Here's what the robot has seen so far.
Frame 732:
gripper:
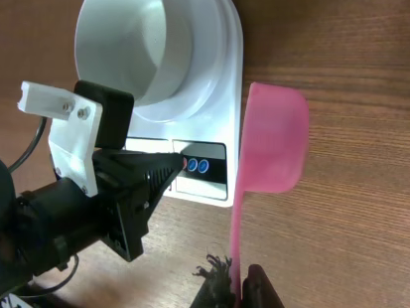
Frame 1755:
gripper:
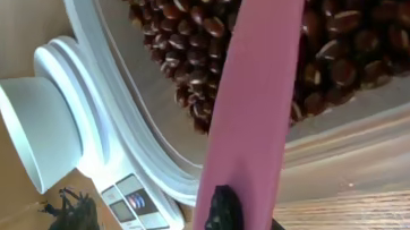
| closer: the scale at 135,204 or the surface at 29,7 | The scale at 135,204 |
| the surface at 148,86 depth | 14.3 centimetres |
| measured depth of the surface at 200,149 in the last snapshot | 13.3 centimetres |
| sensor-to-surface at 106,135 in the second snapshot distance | 32.3 centimetres |
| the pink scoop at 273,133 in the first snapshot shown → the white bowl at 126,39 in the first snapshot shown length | 26.9 centimetres |
